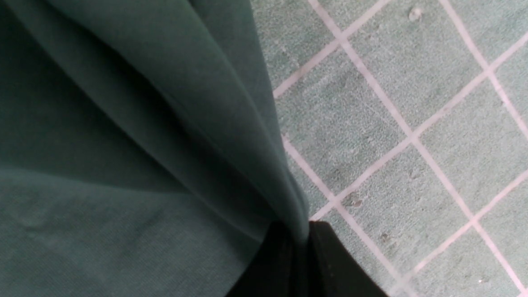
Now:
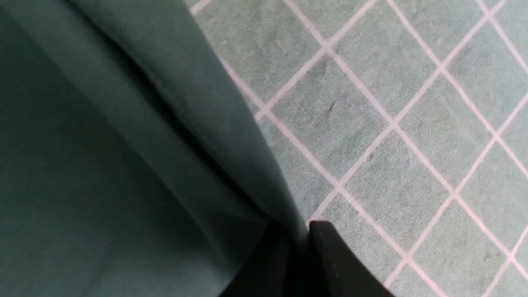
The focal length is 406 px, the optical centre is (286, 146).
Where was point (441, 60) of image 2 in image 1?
out of view
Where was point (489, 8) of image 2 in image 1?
out of view
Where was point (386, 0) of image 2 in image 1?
out of view
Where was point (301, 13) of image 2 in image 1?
out of view
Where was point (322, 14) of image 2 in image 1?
out of view
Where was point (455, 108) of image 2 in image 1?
out of view
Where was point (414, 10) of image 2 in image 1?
out of view
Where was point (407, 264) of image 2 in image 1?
out of view
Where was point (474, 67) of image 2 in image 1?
out of view
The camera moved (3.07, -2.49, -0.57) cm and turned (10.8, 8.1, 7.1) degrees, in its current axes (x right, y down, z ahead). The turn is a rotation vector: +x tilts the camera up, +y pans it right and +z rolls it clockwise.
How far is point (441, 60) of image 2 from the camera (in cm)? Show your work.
In image 1: out of view, so can't triangulate
Estimated depth ≈ 19.7 cm
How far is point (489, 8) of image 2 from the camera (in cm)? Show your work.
In image 1: out of view, so can't triangulate
Estimated depth ≈ 20.8 cm
